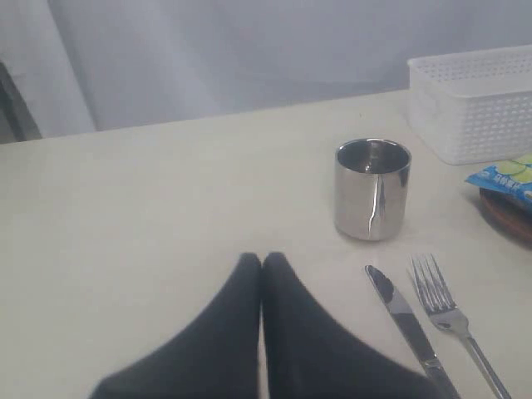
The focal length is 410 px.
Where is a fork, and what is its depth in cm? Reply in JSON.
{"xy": [444, 313], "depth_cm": 30.6}
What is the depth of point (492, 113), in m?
0.433
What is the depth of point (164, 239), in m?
0.408
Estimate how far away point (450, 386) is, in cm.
26.2
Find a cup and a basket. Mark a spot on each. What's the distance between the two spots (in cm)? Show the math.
Cup: pixel (368, 191), depth: about 34.4 cm
Basket: pixel (470, 100), depth: about 42.3 cm
Offset across the image: about 15.4 cm
Depth offset = 42.3 - 34.4 = 7.9 cm
Straight-line distance = sqrt(offset across the image^2 + depth offset^2) = sqrt(15.4^2 + 7.9^2) = 17.3 cm
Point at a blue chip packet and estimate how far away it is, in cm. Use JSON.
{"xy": [509, 178], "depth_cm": 36.6}
